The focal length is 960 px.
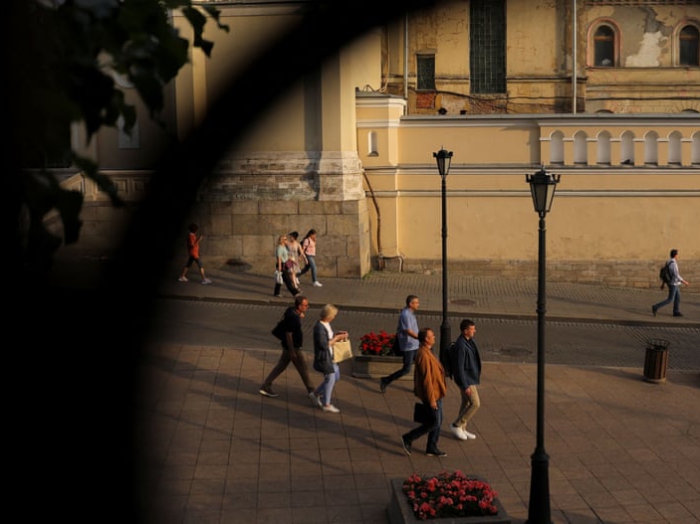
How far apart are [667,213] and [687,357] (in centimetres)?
932

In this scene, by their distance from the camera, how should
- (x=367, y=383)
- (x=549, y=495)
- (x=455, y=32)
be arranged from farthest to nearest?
(x=455, y=32)
(x=367, y=383)
(x=549, y=495)

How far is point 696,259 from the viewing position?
27.0 metres

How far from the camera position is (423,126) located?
27.6m

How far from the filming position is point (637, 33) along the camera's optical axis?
45023 millimetres

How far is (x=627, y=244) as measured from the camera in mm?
27175

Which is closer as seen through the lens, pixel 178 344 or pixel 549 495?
pixel 549 495

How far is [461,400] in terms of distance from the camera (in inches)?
558

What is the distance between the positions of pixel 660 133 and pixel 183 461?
1963cm

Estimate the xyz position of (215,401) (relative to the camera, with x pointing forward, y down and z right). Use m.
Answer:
(14.23, 2.05, -1.98)

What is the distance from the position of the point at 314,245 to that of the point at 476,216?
5.59 metres

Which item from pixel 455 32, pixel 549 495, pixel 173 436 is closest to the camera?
pixel 549 495

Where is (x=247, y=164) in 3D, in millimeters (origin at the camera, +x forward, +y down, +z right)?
(25582, -2582, -2713)

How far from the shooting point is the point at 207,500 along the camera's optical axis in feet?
34.0

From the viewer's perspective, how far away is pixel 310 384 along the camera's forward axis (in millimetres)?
13899

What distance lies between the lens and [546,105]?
4425cm

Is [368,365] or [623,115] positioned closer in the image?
[368,365]

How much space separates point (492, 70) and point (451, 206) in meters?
18.5

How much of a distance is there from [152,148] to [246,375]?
41.6 feet

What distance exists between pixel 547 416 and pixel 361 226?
13.2 meters

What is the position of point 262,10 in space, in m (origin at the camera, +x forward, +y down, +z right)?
(8.62, -2.25, -0.78)

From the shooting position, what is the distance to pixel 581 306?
78.1ft

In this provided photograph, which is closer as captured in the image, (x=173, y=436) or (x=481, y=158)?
(x=173, y=436)
